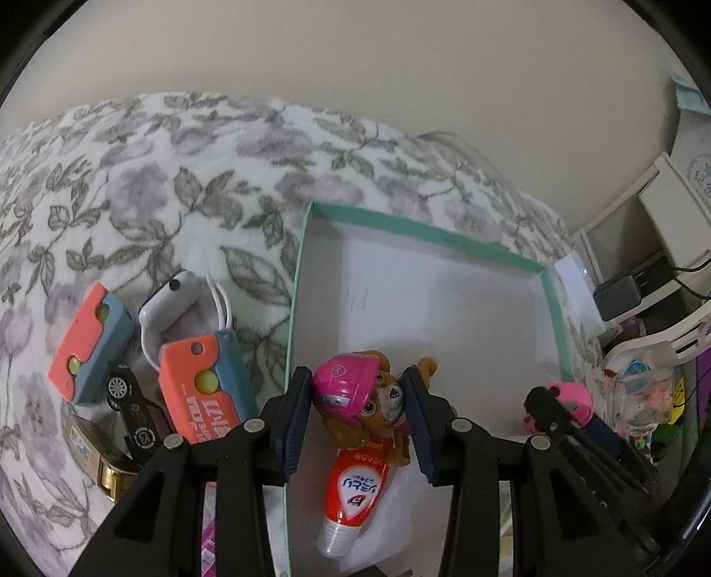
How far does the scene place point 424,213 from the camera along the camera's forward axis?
9.20 inches

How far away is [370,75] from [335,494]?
1.325 ft

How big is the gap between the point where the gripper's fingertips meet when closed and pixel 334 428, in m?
0.030

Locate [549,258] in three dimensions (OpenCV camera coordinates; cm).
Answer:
(25.7, -6.1, 29.0)

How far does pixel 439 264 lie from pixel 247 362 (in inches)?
6.17

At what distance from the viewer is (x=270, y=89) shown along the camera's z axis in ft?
0.860

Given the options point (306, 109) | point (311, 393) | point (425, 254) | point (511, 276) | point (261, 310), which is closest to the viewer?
point (311, 393)

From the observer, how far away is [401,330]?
17.5 centimetres

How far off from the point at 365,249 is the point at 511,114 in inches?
12.42

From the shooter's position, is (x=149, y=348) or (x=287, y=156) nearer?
(x=149, y=348)

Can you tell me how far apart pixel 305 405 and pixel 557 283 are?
33.6cm

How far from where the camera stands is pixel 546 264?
0.282 meters

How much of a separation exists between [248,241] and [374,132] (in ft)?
0.688

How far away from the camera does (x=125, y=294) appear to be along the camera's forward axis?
0.422 ft

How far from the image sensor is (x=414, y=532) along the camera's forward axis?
12.2 centimetres

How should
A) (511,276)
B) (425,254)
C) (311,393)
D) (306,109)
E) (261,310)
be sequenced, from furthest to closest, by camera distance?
(306,109) → (511,276) → (425,254) → (261,310) → (311,393)

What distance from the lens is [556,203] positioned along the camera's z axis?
1.234ft

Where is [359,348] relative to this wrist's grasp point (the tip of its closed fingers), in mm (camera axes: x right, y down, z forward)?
(3, -9, 31)

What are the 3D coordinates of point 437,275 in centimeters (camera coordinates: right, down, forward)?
(6.4, -2.3, 20.3)

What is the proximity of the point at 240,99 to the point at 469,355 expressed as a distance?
1.198 feet

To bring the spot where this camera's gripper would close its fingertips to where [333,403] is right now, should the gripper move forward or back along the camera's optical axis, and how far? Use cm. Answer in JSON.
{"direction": "back", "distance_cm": 2.9}

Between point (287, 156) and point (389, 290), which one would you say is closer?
point (389, 290)

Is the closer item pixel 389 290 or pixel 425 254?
pixel 389 290

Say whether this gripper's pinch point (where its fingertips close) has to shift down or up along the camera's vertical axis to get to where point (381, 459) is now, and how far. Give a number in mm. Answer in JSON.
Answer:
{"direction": "down", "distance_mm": 41}

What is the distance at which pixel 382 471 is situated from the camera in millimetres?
117

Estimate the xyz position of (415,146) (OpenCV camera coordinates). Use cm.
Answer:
(7.4, -19.1, 28.4)

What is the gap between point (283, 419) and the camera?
0.258ft
